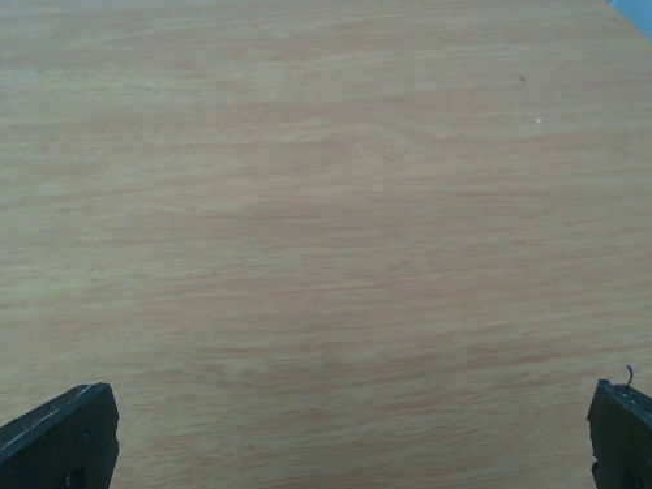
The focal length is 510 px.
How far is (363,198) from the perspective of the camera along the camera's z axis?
223 millimetres

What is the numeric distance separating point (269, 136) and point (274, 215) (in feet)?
0.178

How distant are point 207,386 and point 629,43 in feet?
1.090

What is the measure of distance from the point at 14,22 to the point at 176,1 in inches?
3.97

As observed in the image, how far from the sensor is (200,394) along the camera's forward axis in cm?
16.5

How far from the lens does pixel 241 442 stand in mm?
155

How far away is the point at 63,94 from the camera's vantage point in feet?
0.902

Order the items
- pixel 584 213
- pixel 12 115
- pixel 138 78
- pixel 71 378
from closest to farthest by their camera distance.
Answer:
pixel 71 378 < pixel 584 213 < pixel 12 115 < pixel 138 78

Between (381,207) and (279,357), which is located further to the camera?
(381,207)

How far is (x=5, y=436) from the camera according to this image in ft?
0.246

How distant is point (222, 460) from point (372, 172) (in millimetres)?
137

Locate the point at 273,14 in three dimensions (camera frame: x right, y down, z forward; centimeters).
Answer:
(-3.5, -15.3, 33.8)

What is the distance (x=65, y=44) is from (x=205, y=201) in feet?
0.557

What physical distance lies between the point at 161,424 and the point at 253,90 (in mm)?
184

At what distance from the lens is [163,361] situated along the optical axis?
17.3 centimetres

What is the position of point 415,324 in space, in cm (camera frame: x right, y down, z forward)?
(3.2, 2.8, 18.2)

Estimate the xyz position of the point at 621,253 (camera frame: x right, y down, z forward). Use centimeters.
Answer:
(12.1, 0.4, 20.3)

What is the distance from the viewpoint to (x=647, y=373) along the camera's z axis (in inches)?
6.63

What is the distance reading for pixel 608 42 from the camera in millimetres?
321

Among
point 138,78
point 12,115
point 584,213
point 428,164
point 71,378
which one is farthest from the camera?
point 138,78

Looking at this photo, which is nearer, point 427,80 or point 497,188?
point 497,188

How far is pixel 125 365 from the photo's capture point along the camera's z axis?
172 mm

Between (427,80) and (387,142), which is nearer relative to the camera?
(387,142)
